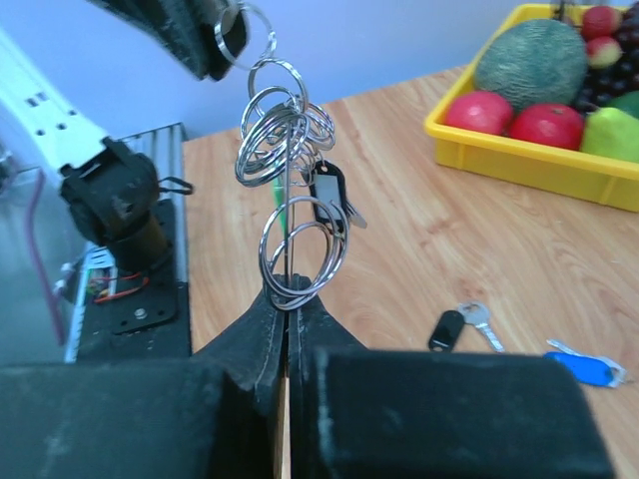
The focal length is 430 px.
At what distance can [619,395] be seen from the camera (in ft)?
1.106

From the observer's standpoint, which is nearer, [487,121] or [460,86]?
[487,121]

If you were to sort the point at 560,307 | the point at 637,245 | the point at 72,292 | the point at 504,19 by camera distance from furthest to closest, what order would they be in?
the point at 504,19 > the point at 72,292 > the point at 637,245 > the point at 560,307

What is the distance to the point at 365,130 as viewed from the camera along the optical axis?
0.626 metres

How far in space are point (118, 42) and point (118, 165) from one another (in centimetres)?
31.5

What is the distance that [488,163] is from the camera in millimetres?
501

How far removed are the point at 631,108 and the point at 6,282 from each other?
74.7cm

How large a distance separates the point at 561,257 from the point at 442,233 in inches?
4.44

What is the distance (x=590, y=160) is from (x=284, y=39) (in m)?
0.454

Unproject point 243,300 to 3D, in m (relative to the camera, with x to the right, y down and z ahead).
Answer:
(-0.080, 0.064, 0.443)

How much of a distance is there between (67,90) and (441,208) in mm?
574

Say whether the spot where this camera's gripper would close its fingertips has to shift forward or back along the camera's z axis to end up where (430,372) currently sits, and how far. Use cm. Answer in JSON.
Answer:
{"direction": "back", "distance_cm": 11.4}

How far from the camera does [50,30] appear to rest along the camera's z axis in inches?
22.20

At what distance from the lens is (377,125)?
2.065 feet

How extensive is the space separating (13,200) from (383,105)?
58.9cm

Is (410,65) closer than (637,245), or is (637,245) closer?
(637,245)

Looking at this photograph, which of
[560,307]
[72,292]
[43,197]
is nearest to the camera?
[560,307]

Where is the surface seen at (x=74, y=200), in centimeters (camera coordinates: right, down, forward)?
(-22.7, -3.7, 38.0)

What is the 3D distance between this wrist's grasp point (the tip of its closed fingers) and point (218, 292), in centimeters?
32.2

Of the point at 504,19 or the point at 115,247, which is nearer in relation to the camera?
the point at 115,247

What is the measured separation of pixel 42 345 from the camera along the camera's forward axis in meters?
0.429

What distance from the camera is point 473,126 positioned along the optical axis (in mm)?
493

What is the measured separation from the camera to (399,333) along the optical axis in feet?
1.299

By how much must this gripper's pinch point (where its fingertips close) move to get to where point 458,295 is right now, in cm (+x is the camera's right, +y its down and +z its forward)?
(14.7, 3.6, 26.6)

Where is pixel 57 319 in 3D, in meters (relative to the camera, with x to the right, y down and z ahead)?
(-0.289, 0.089, 0.450)

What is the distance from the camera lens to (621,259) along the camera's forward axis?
0.419 meters

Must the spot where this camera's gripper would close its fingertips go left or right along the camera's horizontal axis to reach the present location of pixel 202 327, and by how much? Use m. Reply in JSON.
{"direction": "left", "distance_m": 0.102}
